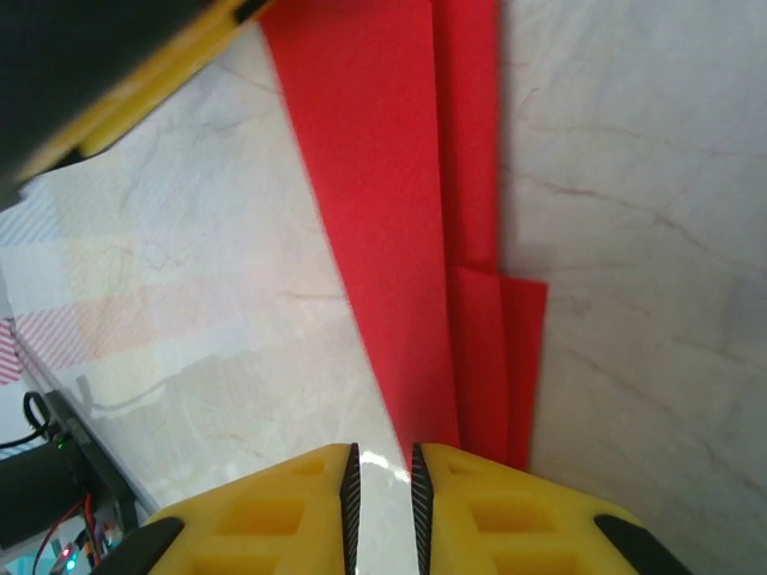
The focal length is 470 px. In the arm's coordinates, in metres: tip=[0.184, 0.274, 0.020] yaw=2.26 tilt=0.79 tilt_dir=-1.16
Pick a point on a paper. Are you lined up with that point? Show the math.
Paper: pixel (396, 180)
Where the gripper would land if it went straight down: (421, 443)
Gap right in the picture: about -0.007 m
Gap up in the picture: about 0.054 m
Picture right, in the arm's axes = (cos(yaw), sin(yaw)) = (cos(2.26), sin(2.26)) = (-0.636, 0.772)
Picture up, in the arm's axes = (-sin(yaw), cos(yaw)) = (-0.772, -0.636)
Move = gap right * picture right + gap up * picture up = -0.007 * (-0.636, 0.772) + 0.054 * (-0.772, -0.636) = (-0.037, -0.040) m
Target = tip + move = (0.184, 0.274) + (-0.037, -0.040) = (0.147, 0.234) m
Length of the move = sqrt((-0.037)^2 + (-0.040)^2) = 0.054 m
Lined up (within 0.02 m)? 0.054 >= 0.02, so no
